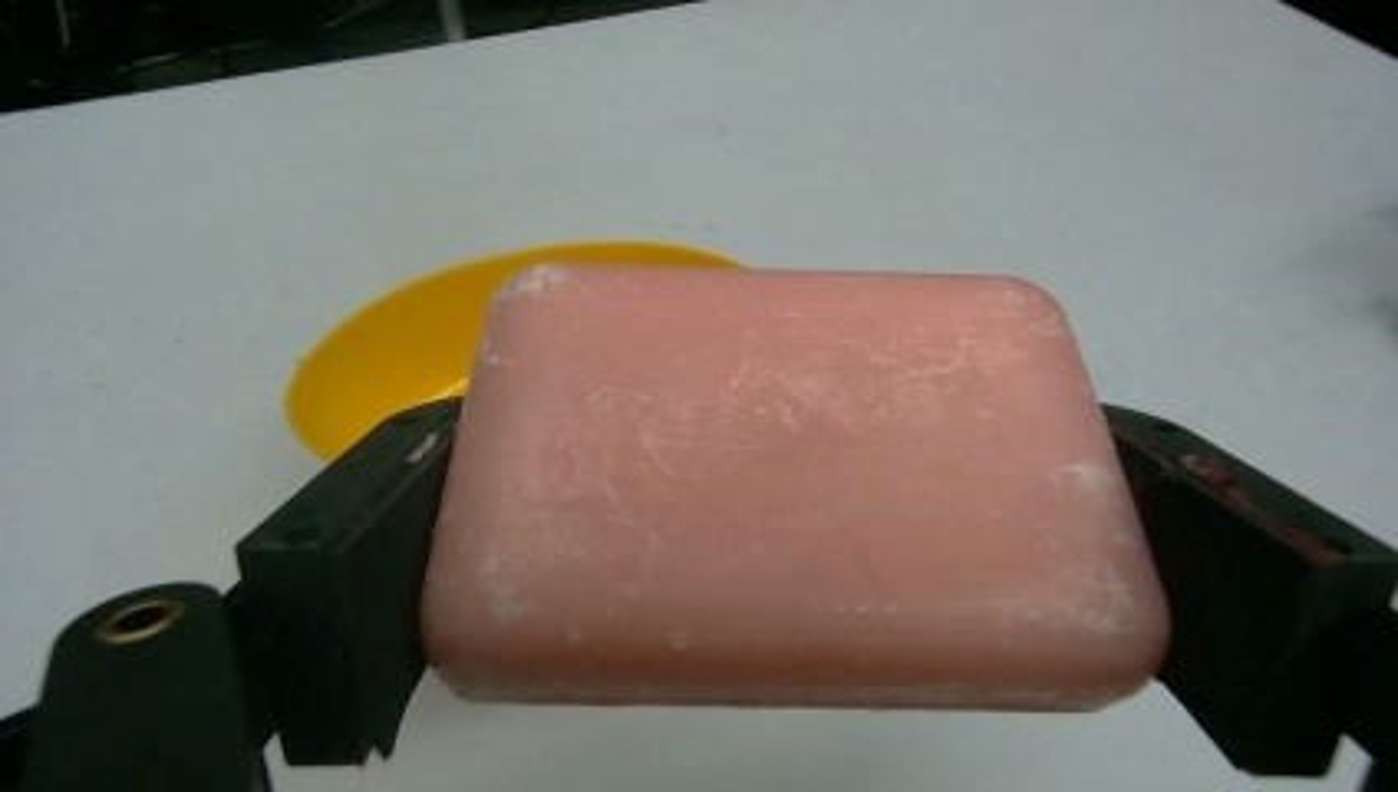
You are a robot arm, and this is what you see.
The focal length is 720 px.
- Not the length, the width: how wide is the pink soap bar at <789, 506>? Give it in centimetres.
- 4.9 cm
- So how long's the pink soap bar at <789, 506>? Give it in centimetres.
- 7.2 cm
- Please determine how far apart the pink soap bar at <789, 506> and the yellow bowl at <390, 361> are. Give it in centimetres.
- 15.0 cm
